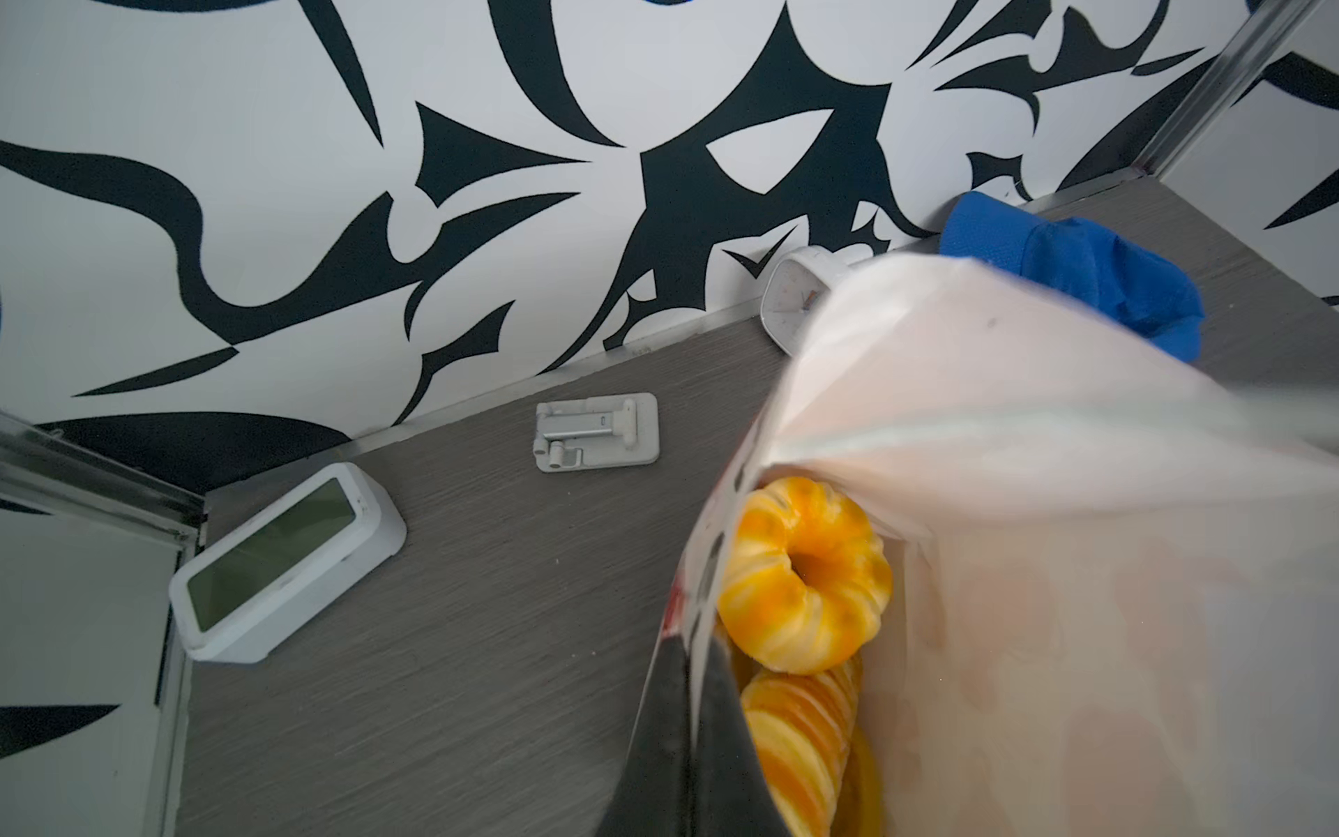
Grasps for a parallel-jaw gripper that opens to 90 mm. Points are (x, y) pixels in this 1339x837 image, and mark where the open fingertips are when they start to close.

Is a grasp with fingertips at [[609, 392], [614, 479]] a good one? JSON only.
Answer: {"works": true}

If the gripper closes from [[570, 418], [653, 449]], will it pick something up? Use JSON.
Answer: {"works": false, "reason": "too_narrow"}

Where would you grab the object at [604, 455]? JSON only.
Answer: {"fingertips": [[598, 481], [600, 393]]}

